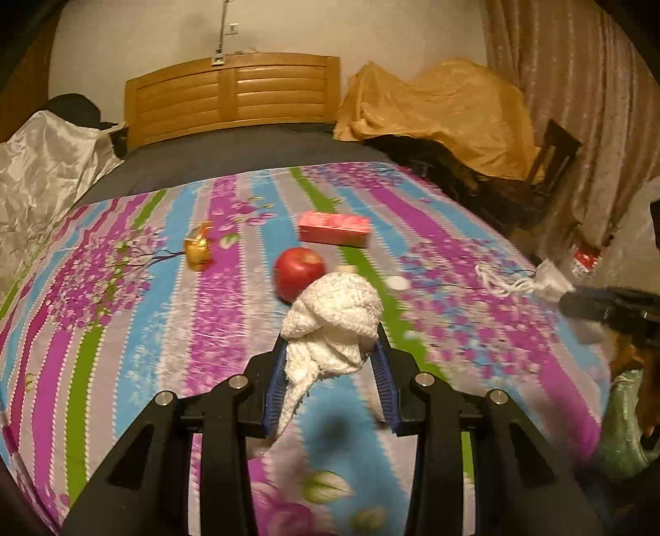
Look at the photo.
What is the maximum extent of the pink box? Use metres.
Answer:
0.138
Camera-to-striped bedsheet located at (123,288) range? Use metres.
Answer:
0.339
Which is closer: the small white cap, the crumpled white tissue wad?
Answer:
crumpled white tissue wad
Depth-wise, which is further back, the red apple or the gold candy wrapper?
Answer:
gold candy wrapper
